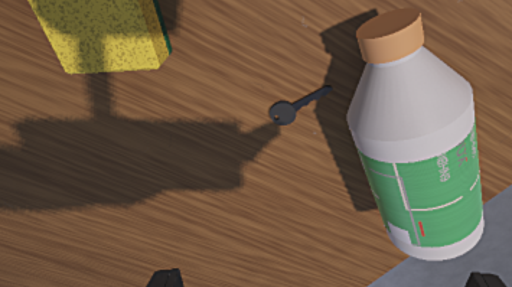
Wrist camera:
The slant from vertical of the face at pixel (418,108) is 56 degrees.
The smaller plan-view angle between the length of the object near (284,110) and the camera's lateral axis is 27 degrees.
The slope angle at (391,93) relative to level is 39 degrees.
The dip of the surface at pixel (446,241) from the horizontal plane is 5 degrees.
